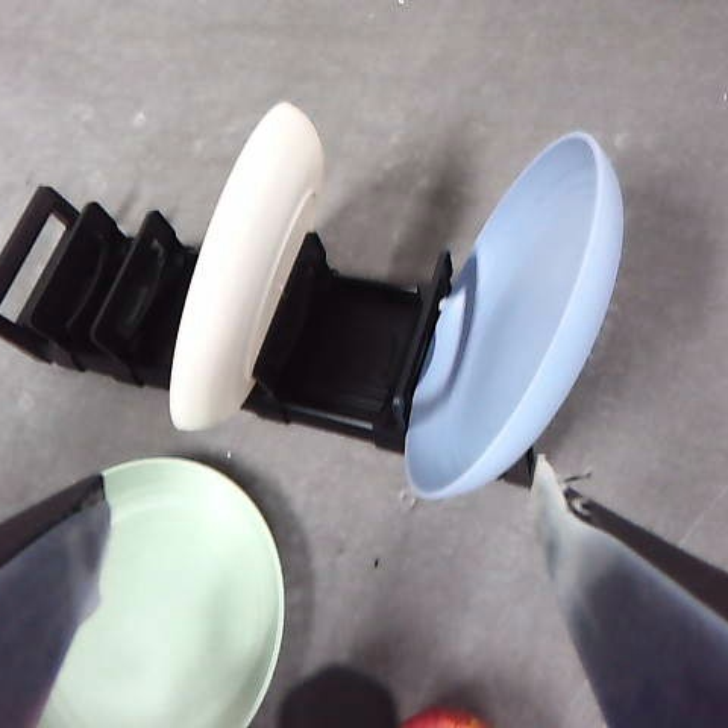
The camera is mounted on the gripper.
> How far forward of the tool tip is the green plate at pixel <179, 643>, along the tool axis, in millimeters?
222 millimeters
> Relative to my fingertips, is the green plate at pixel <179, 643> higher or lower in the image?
lower
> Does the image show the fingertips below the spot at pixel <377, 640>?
no
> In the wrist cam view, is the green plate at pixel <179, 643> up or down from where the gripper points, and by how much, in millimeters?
down 248 millimeters
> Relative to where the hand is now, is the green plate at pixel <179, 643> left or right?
left
